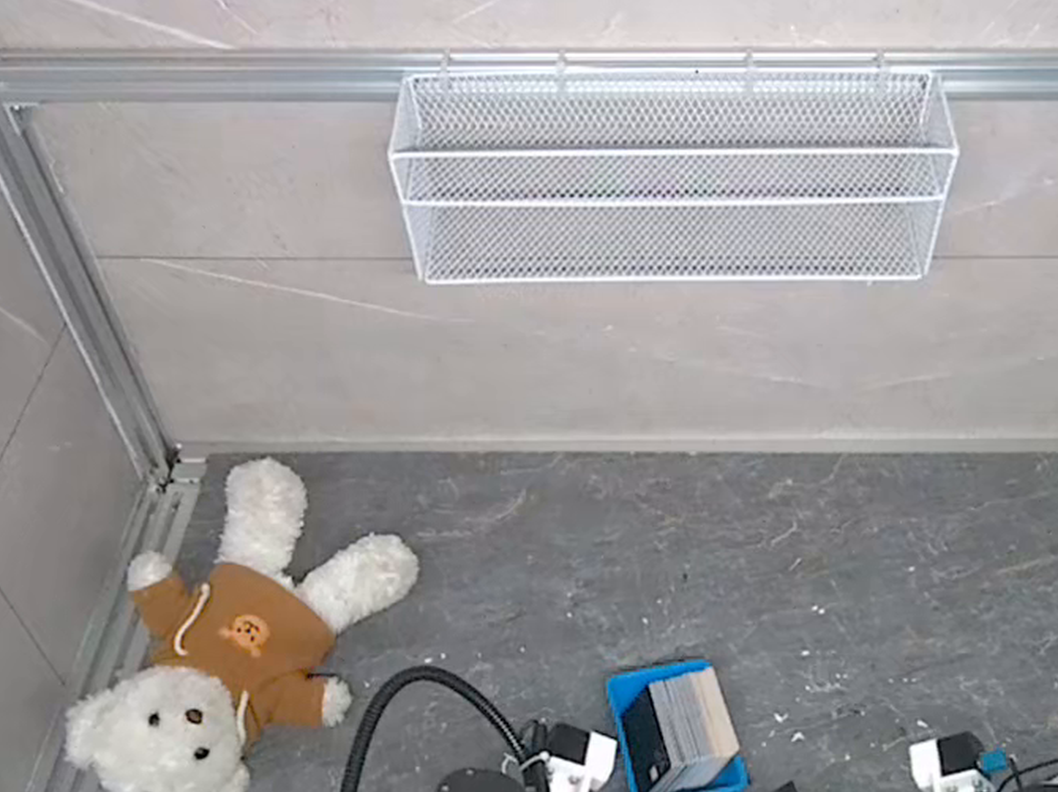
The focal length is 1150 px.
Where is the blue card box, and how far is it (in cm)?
(675, 720), 96.4 cm
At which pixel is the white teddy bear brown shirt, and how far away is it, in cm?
(243, 644), 97.8 cm
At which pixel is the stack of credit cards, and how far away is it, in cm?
(681, 731), 95.4 cm
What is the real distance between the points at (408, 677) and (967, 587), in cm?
59.7
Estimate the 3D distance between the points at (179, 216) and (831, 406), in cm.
66.6
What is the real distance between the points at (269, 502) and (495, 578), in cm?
22.4
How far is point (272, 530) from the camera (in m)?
1.033
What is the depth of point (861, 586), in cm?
112.0
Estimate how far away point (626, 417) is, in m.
1.245
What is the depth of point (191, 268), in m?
1.092
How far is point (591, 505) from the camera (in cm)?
119.2
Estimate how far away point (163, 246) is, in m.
1.080
